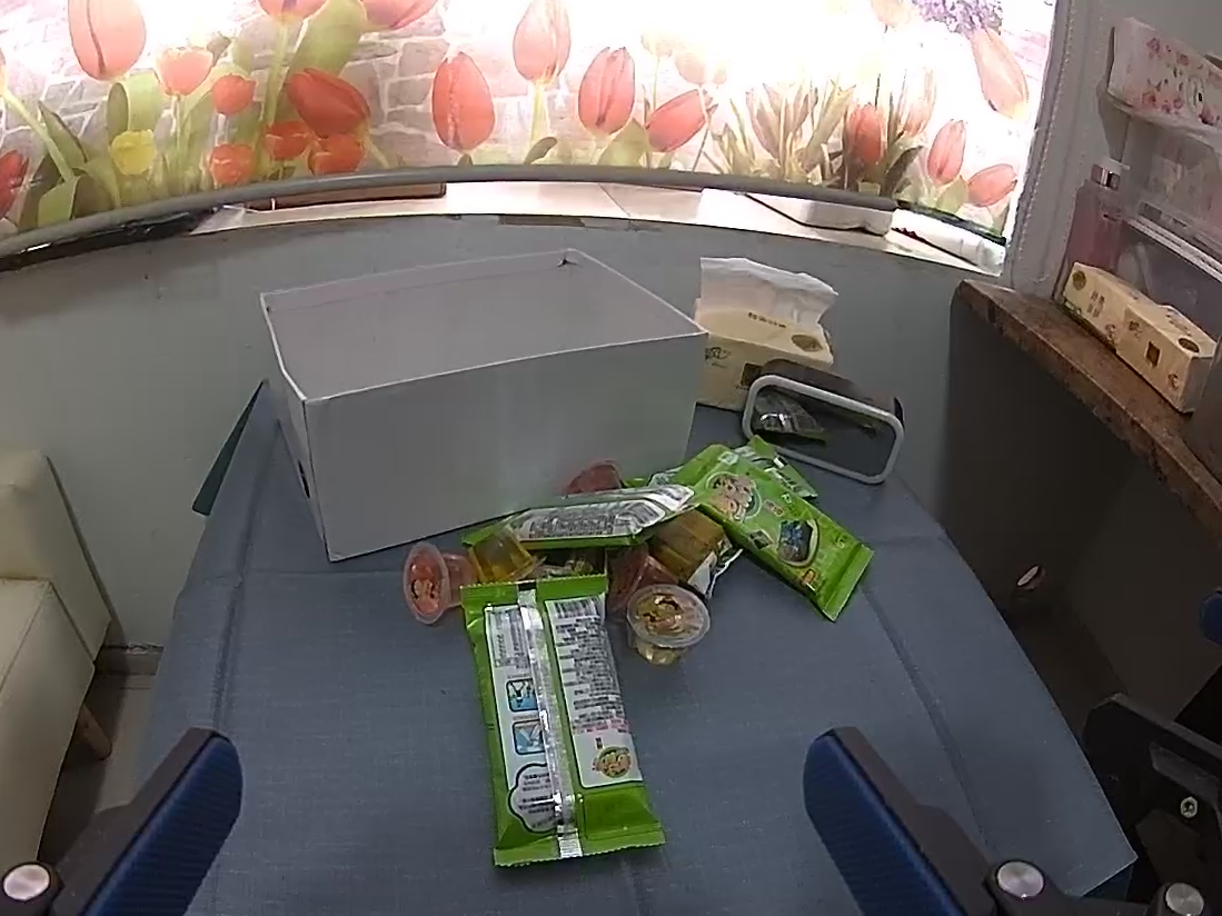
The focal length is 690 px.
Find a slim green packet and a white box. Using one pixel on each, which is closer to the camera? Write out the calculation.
Slim green packet: pixel (568, 793), depth ≈ 30.2 cm
White box: pixel (444, 396), depth ≈ 39.7 cm
Compare the depths: 30.2 < 39.7
Closer: slim green packet
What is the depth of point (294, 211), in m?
0.661
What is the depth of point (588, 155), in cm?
62.0
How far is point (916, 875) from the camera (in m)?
0.069
